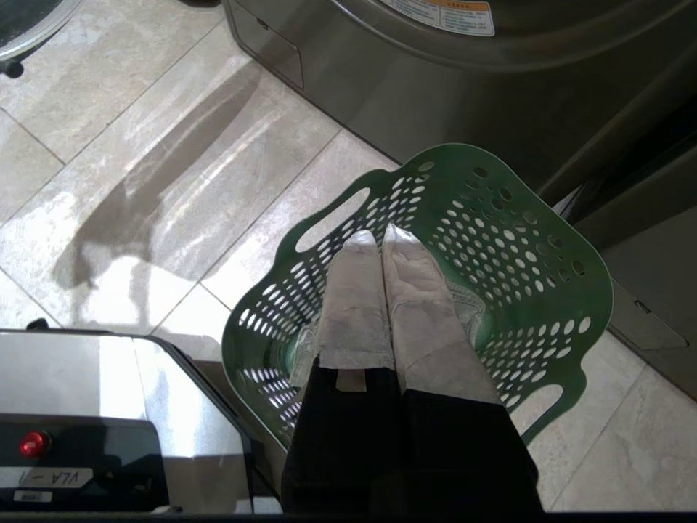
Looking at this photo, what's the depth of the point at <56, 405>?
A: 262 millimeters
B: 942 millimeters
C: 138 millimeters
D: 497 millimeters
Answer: D: 497 millimeters
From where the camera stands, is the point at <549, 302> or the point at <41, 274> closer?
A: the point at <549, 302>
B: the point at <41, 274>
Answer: A: the point at <549, 302>
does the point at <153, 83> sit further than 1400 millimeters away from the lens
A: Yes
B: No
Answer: B: No
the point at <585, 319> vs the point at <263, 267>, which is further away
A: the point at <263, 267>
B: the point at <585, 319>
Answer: A: the point at <263, 267>
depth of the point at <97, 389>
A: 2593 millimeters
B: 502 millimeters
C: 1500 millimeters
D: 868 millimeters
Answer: B: 502 millimeters
